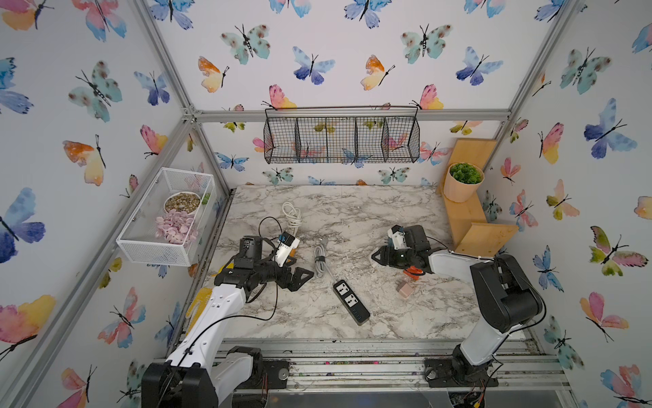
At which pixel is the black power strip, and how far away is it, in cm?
(351, 303), 86.0 cm
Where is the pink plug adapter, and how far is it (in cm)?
(405, 291), 89.9 cm
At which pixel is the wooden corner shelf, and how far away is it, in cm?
(471, 236), 87.0 cm
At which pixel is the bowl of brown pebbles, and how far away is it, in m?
(189, 203), 0.712 m
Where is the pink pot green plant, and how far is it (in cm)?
(463, 179), 101.5 cm
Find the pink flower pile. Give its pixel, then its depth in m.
(177, 228), 0.630 m
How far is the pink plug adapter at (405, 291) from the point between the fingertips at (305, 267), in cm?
36.9
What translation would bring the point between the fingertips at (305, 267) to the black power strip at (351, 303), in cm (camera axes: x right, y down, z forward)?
14.8, 13.5, 6.3
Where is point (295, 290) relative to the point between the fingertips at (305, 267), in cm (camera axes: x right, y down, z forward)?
-1.7, 4.4, -9.3
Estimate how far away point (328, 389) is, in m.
0.73
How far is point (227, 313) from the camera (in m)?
0.50
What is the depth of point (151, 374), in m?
0.39
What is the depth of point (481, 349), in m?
0.59
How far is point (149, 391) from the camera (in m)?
0.39
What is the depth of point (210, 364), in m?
0.44
